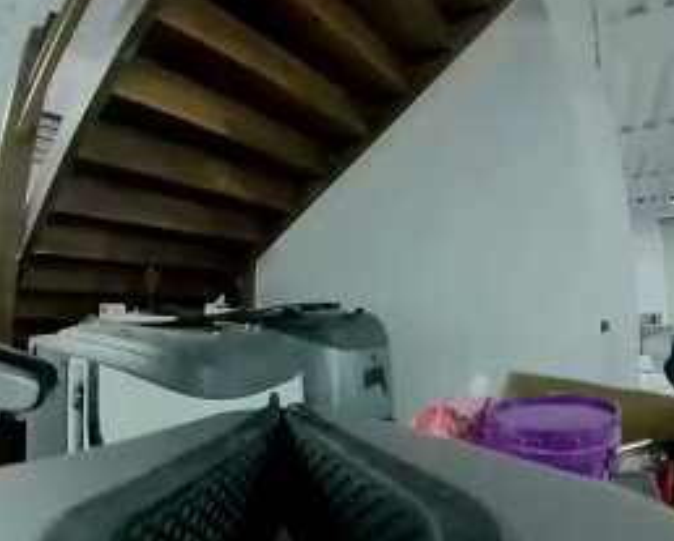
In the actual world, the point at <458, 435> is how far from the point at <523, 3> (feet)?
5.9ft.
Depth reading at the point at <458, 435> (feet)?
1.6ft.
Range to the point at <142, 32> (feet)?
2.8ft.
Checking: how far is the point at <58, 262> from the point at <526, 307> (feet)?
6.6ft.
How far does the point at <526, 307> lie from the point of view of this shot (feet)?
4.9ft.
In the actual world, the point at <142, 32> is how far from the point at <320, 137> (feet)?
3.3ft.
Checking: how far is the point at <320, 137> from my camera right now (feet)?
5.8ft.
